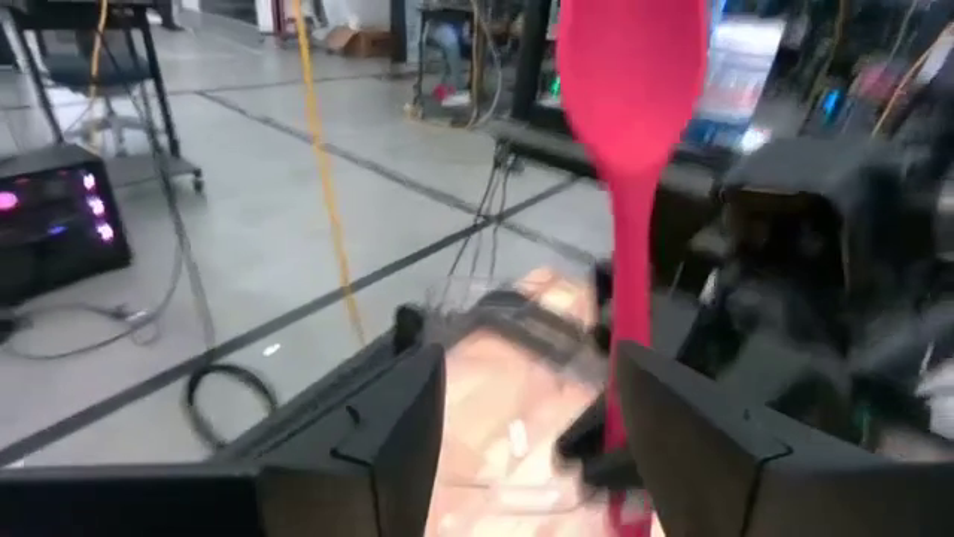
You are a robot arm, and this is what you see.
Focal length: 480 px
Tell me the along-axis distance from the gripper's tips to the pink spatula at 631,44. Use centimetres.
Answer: Around 4 centimetres forward.
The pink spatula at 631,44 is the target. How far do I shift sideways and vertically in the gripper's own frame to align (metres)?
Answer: It's 0.03 metres to the right and 0.07 metres up in the gripper's frame.
